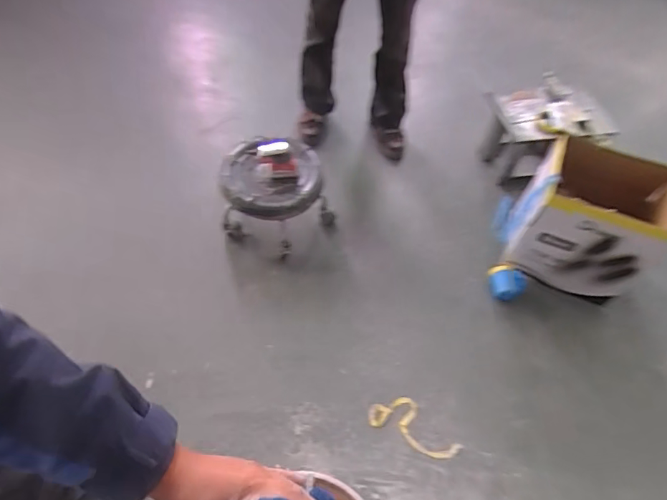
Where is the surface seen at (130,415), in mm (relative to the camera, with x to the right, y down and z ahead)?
(-172, 140, 384)

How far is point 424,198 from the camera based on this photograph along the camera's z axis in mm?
1543

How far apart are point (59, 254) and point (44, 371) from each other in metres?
1.676

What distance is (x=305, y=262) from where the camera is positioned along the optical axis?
4.717 ft

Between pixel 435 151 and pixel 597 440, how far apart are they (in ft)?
3.306

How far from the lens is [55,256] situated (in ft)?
5.870

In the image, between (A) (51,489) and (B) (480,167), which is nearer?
(A) (51,489)

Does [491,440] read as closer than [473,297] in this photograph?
Yes

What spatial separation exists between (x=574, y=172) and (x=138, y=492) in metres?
1.323

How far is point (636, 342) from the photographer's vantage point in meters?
1.347

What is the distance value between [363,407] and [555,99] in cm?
114.8

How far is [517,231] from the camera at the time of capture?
1.340 m

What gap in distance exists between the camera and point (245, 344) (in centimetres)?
129.6

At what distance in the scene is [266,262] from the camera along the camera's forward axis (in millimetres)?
1464

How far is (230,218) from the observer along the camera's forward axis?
1.480 m

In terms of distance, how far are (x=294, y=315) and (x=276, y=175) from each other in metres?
0.423

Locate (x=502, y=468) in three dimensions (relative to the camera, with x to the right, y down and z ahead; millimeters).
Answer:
(421, 545, 1142)

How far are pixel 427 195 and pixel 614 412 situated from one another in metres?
0.819

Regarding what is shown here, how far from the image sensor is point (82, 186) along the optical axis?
1.750 metres

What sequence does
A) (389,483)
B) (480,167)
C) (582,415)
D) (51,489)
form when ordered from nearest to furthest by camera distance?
(51,489)
(389,483)
(582,415)
(480,167)

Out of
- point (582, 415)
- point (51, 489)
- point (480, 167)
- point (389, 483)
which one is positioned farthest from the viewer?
point (480, 167)

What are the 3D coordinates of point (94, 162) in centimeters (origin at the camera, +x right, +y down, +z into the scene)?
(-91.0, -33.4, 172.2)
